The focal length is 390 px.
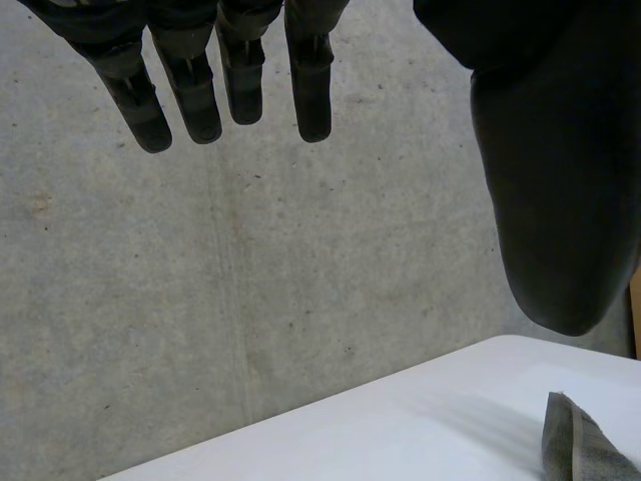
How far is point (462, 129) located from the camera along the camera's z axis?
92.4cm

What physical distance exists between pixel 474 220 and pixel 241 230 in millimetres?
564

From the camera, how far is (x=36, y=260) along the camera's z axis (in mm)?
548

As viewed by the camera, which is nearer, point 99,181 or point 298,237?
point 99,181

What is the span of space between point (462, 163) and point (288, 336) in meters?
0.57

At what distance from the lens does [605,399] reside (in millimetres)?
593

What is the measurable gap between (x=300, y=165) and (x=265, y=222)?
0.13 meters

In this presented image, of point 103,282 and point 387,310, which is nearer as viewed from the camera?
point 103,282

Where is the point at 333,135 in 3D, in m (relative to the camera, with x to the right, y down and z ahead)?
(0.023, -0.211, 0.769)

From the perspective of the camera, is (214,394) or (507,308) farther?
(507,308)

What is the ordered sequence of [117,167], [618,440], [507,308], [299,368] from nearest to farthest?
[618,440] → [117,167] → [299,368] → [507,308]

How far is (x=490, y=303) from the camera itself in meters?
0.95

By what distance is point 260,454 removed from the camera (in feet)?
1.96

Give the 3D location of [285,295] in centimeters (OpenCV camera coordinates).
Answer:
(-6.5, 9.3, 71.7)

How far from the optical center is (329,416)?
0.68 m

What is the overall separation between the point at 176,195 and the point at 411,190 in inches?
18.95

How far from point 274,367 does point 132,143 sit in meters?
0.44

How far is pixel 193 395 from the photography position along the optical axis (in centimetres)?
64.1

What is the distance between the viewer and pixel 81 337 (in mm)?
571

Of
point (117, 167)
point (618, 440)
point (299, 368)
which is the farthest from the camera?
point (299, 368)

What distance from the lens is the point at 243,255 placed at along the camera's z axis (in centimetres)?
68.4

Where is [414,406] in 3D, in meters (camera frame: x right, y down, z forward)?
(0.159, 0.279, 0.673)

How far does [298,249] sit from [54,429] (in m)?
0.46
